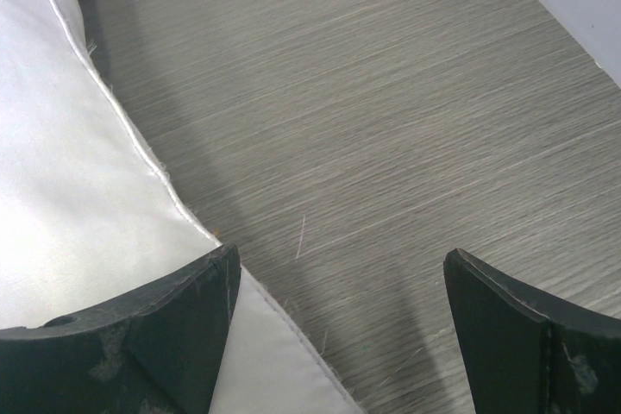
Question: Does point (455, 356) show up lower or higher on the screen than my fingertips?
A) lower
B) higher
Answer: A) lower

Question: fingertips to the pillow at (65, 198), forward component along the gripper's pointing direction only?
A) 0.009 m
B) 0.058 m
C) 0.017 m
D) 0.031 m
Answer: B) 0.058 m

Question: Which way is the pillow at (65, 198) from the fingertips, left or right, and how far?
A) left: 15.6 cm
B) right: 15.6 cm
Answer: A) left: 15.6 cm

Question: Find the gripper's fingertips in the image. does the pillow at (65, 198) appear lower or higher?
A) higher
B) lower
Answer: A) higher

